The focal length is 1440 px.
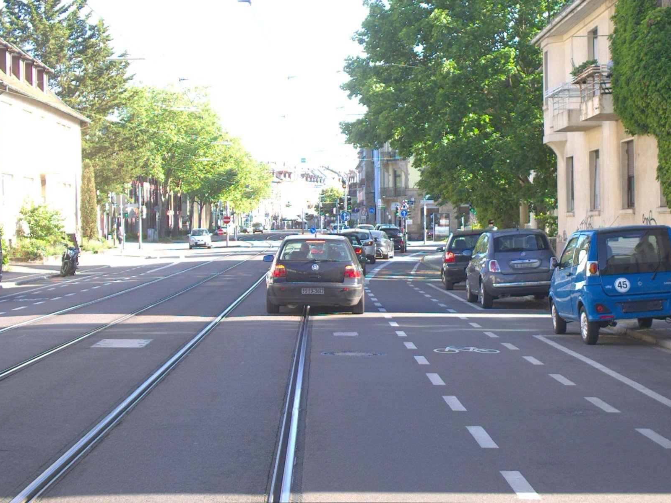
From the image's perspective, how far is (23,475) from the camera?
9091 millimetres

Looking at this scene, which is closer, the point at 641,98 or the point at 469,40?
the point at 641,98

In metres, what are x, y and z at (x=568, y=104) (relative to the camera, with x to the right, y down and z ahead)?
(6.53, -4.09, 40.15)

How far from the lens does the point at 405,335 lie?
20194mm

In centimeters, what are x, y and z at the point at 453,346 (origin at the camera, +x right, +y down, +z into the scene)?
(151, 121, 1840)

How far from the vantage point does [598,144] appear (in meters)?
37.1

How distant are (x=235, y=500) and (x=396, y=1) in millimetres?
41461

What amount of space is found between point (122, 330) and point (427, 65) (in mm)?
27263

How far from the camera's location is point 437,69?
45.5m

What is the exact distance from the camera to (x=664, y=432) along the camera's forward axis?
11.0m

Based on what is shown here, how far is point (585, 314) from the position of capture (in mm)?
19597

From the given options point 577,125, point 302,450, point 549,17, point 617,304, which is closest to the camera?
point 302,450

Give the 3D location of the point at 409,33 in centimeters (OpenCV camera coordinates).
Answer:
(240, -700, 4637)

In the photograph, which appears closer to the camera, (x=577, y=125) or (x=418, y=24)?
(x=577, y=125)

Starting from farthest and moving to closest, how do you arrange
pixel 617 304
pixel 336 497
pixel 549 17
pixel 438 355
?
pixel 549 17, pixel 617 304, pixel 438 355, pixel 336 497

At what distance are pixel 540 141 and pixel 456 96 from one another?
11.7 feet

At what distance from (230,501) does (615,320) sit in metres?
11.2

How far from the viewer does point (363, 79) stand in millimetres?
47501

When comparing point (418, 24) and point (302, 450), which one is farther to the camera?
point (418, 24)

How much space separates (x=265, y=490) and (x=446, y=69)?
3781cm

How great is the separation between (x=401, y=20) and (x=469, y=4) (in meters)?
3.05

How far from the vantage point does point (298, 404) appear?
491 inches

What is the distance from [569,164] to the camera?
4148 centimetres
